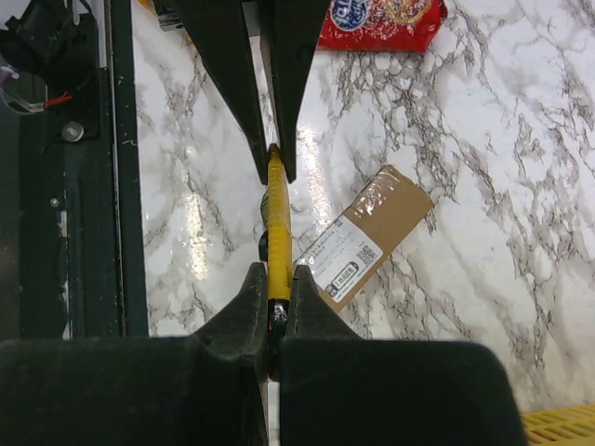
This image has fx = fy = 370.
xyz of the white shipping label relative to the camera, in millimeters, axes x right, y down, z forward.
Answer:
(48, 31, 397)
